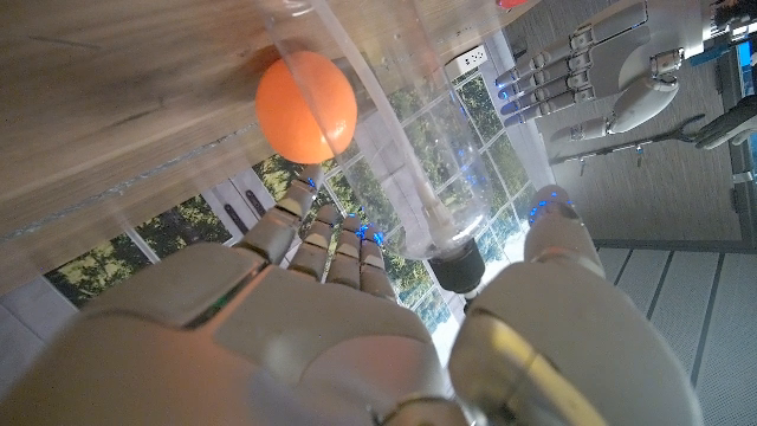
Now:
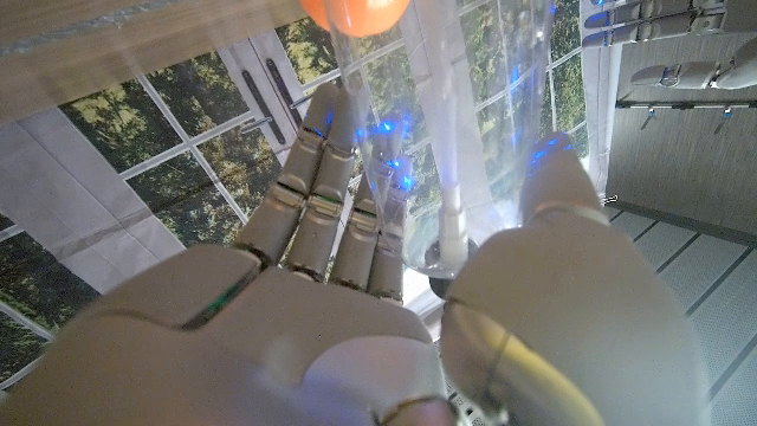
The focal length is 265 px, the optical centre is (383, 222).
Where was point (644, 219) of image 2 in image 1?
[618, 250]
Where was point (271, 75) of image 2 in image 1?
[251, 203]
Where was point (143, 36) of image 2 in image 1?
[138, 196]
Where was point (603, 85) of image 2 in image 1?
[533, 150]
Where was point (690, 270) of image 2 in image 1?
[682, 287]
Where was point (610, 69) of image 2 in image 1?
[532, 138]
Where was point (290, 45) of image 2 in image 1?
[265, 176]
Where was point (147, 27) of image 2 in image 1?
[143, 189]
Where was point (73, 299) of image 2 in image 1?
out of view
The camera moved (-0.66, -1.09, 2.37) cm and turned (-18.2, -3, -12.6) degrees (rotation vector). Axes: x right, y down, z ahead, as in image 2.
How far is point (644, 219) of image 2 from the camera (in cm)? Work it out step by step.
In image 1: (618, 250)
Lens distortion: small
Without the rotation = (618, 250) rotated by (18.2, 3, 12.6) degrees = (637, 220)
Shift in x = 637 - 644 = -7 px, too small to triangulate
Depth by eye ~ 179.0 cm
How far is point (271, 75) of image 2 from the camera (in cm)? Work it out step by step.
In image 1: (251, 203)
Lens distortion: small, but non-square pixels can throw off triangulation
Depth by eye ~ 47.1 cm
